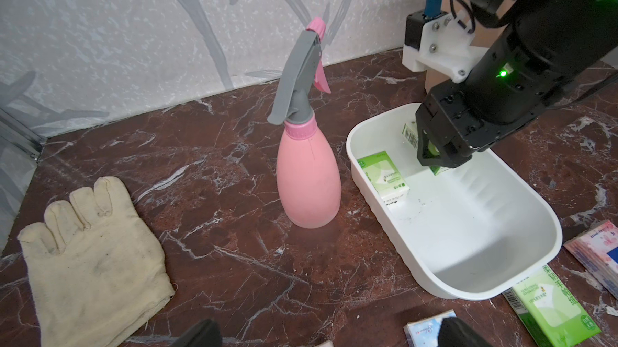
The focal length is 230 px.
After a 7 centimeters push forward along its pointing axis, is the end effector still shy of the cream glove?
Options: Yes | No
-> Yes
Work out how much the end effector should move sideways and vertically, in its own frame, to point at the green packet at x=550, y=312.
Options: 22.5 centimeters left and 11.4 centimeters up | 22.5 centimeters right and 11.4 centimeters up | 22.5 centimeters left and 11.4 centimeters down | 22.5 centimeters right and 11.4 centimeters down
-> 22.5 centimeters right and 11.4 centimeters down
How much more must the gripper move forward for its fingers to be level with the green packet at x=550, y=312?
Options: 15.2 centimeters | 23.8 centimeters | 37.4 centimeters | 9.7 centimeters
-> 9.7 centimeters
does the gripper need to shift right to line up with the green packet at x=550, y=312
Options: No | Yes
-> Yes
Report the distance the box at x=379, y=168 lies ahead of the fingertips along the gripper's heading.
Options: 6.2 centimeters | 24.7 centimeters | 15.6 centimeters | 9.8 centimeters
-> 24.7 centimeters
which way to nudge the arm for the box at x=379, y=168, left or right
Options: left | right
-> right
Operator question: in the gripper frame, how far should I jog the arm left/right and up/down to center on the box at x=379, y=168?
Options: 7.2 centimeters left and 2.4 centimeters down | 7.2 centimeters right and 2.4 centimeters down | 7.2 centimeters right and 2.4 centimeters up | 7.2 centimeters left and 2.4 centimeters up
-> 7.2 centimeters right and 2.4 centimeters down
